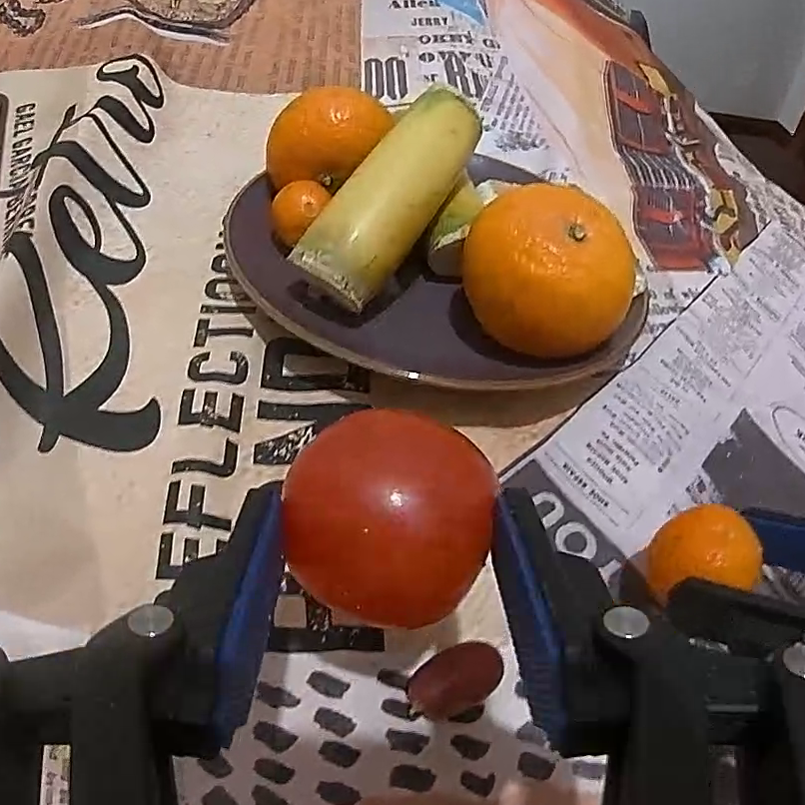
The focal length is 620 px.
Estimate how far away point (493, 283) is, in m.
0.213
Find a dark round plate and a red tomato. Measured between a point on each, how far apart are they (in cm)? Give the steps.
Dark round plate: pixel (415, 333), depth ≈ 24.3 cm
Red tomato: pixel (388, 499), depth ≈ 11.2 cm
Gap in the image plane ≈ 3.6 cm
Depth gap = 24.3 − 11.2 = 13.1 cm
Total distance = √(gap in the image plane² + depth gap²) = √(3.6² + 13.1²) = 13.6 cm
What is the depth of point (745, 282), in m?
0.308
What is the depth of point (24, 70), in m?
0.328
